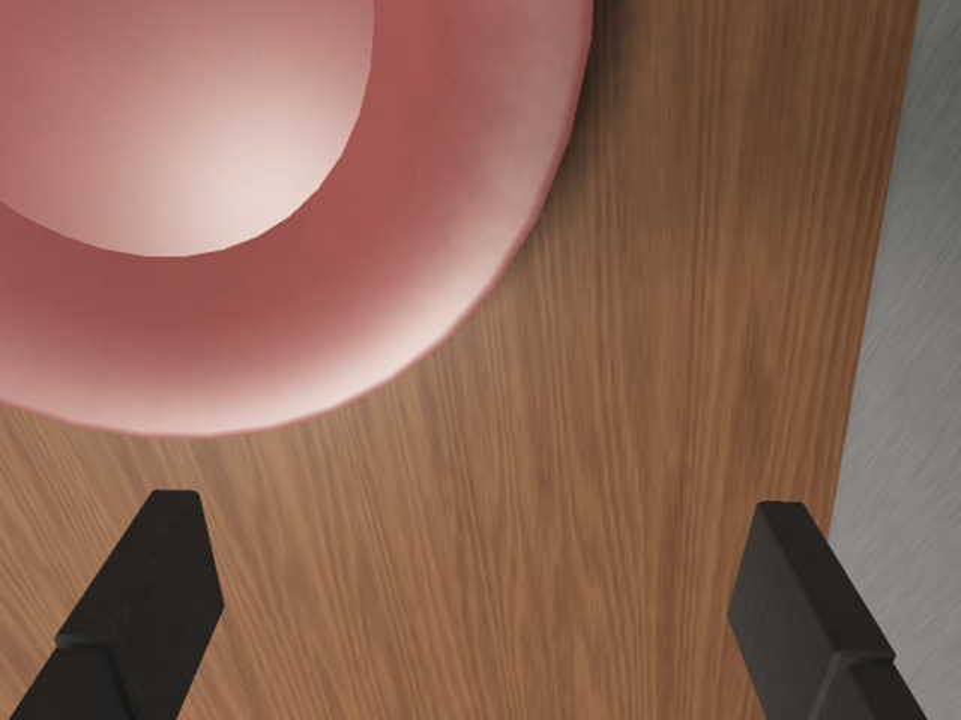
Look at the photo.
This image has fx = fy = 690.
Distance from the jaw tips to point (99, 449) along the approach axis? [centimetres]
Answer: 10.5
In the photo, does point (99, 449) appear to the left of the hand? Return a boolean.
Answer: true
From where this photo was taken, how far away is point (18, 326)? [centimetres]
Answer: 18.1
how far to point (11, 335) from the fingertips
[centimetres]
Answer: 15.3
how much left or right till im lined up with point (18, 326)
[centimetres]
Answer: left by 12.2
